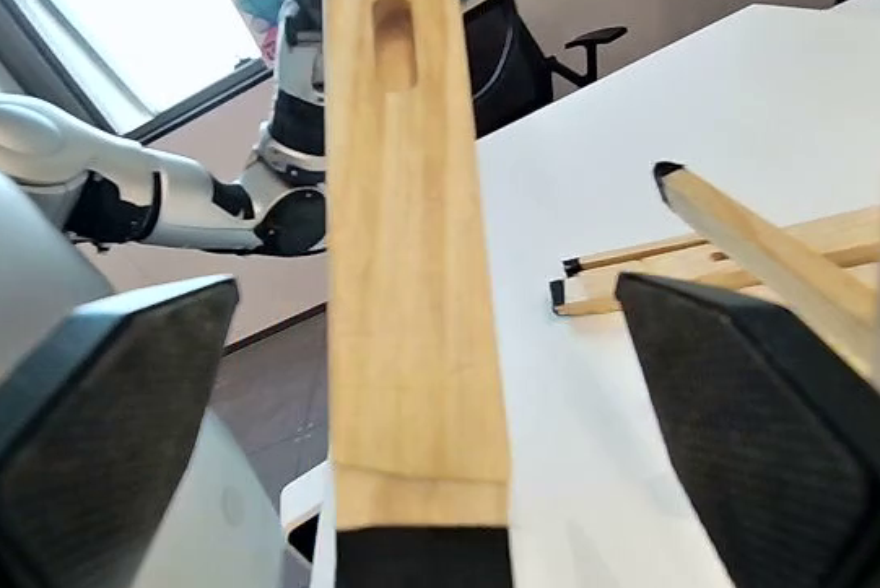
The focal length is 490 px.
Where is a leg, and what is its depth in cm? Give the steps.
Location: (412, 266)
Endpoints: (329, 249), (485, 244)
Size in pixels = sqrt((485 - 329)^2 + (249 - 244)^2) = 156 px
Actual size ≈ 2.9 cm
Distance from the camera = focal length * actual size / size in pixels = 490 * 2.9 / 156 = 9.1 cm
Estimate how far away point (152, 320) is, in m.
0.070
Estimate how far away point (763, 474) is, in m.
0.061
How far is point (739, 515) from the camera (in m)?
0.067
